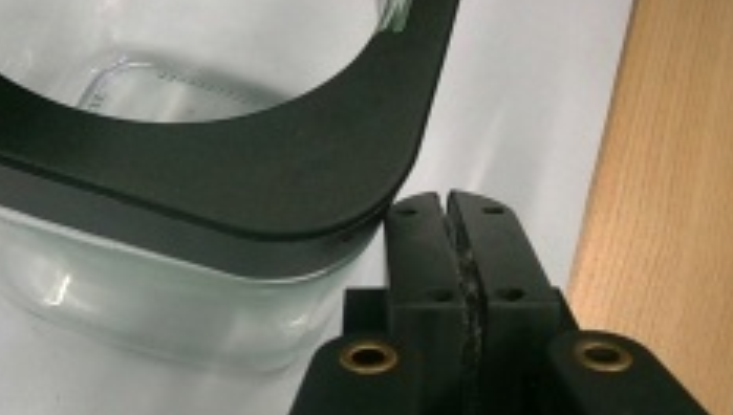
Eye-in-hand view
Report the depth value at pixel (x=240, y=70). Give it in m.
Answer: 0.177 m.
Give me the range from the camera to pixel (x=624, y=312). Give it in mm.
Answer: 178 mm.
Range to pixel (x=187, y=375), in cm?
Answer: 14.4 cm.
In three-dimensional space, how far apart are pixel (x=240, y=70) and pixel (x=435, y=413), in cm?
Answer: 13.0 cm.
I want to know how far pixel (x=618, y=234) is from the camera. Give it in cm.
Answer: 18.9 cm.
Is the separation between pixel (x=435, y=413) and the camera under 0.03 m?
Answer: No.
